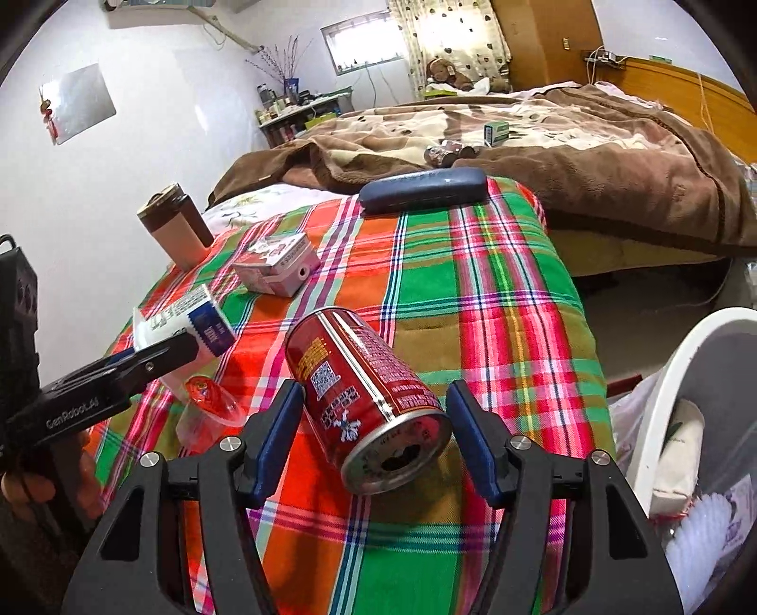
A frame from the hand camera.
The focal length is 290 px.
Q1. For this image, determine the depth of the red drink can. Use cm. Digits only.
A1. 10.3

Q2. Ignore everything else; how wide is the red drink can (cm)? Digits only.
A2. 4.6

